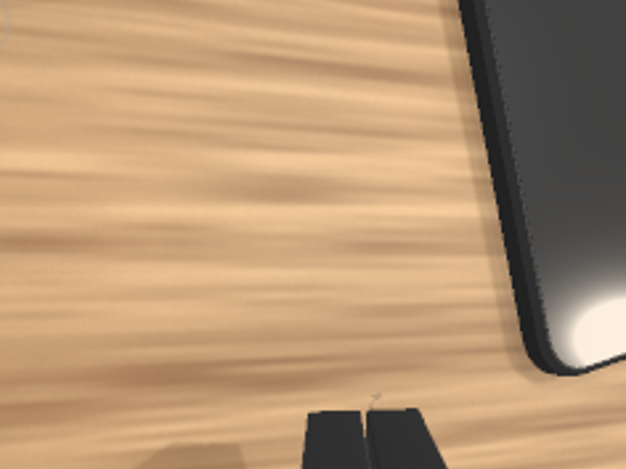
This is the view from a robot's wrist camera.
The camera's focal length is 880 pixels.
Depth of the phone at 603,86 from the viewer in millimeters?

Estimated at 192 mm.

nearer the camera? the spot at 547,59 or the spot at 17,229

Looks like the spot at 17,229.

In this picture, how far from the camera is the spot at 446,46 in millimeters?

Approximately 185 mm.

Let me know the depth of the spot at 149,303. (in millimeters)

Its depth is about 155 mm.

Distance of the spot at 128,51 from the lens in millimeters?

Around 157 mm.

Give the depth of the spot at 91,1 relative to the camera. (in millimeters)

Around 155 mm.

How far off is the phone at 603,86 from the spot at 446,46 in millimeters?

The distance is about 36 mm.

Let me check the distance from the spot at 547,59 to the spot at 17,229. (in millimeters)

My estimate is 110 mm.

